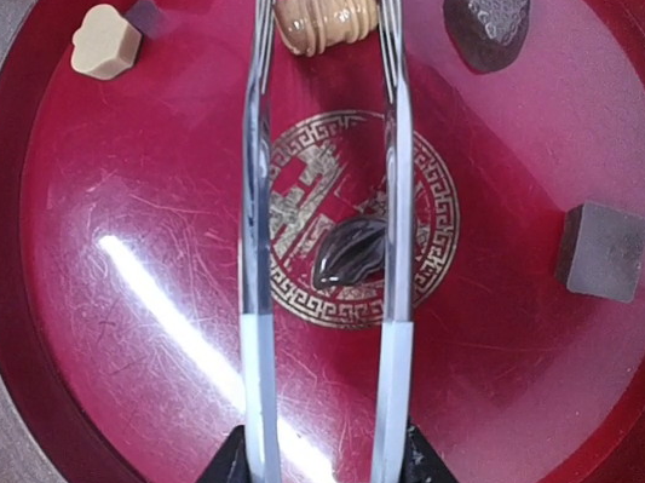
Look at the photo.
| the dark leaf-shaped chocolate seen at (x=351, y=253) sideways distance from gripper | right by 7 millimetres |
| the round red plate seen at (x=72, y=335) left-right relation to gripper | left |
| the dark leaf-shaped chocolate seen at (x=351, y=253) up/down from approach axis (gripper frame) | up by 32 millimetres |
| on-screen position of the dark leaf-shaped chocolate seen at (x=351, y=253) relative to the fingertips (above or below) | above |
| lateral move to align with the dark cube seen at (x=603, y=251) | right by 83 millimetres |
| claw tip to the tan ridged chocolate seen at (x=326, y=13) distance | 120 millimetres |
